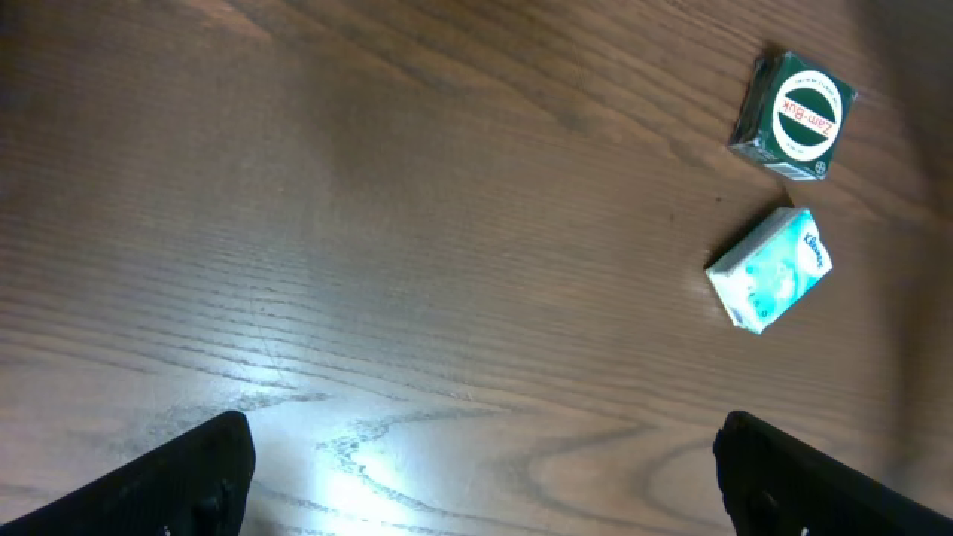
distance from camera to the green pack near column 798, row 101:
30.4 cm
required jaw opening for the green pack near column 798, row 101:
6.4 cm
